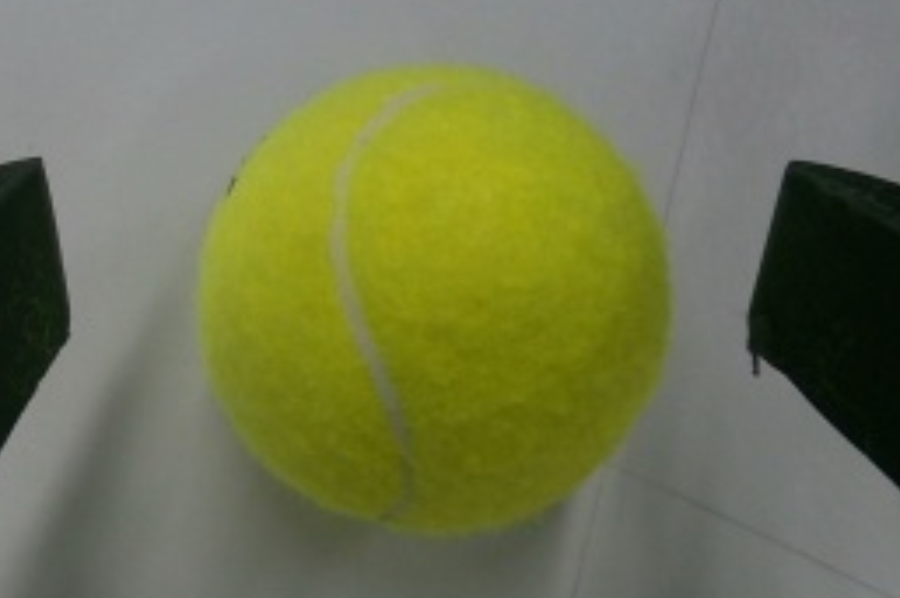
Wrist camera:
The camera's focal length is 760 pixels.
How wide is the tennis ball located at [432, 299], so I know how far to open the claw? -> 5.9 cm
